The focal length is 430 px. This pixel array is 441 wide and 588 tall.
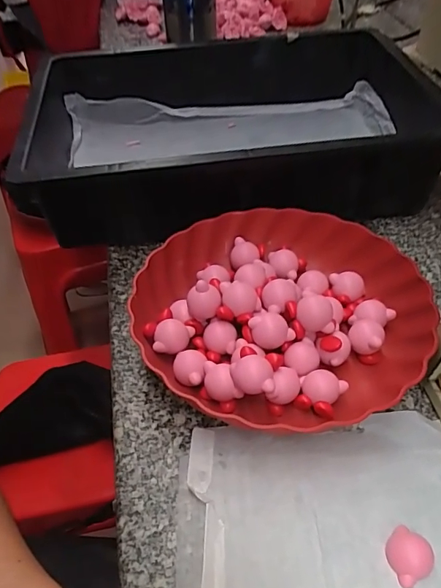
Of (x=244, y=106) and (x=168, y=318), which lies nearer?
(x=168, y=318)

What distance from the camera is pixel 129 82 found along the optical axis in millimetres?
675

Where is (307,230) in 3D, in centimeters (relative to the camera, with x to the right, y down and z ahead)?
(8.6, -5.1, 45.2)

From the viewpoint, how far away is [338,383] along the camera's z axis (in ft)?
1.07

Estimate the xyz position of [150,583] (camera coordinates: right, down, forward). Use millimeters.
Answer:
(-45, 187, 238)

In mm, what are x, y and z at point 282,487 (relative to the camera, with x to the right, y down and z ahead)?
(44, 140, 280)

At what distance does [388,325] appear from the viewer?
386 millimetres

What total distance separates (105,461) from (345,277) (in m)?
0.40

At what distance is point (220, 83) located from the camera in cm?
70.9

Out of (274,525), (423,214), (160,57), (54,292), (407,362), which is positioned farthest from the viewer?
(54,292)

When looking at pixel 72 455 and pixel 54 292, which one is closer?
pixel 72 455

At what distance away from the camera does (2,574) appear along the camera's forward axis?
211mm

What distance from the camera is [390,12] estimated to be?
1.14 metres

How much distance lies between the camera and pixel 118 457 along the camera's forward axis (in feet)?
1.01

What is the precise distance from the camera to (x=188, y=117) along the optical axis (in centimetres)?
72.3

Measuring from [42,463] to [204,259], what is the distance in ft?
1.29

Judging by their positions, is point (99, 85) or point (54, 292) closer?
point (99, 85)

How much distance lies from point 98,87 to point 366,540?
65.2 centimetres

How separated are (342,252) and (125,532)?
0.32 m

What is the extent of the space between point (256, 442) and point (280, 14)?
39.53 inches

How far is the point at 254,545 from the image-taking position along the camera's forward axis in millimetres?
249

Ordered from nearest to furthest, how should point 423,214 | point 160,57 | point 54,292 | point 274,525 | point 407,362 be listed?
1. point 274,525
2. point 407,362
3. point 423,214
4. point 160,57
5. point 54,292

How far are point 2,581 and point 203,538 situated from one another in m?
0.12
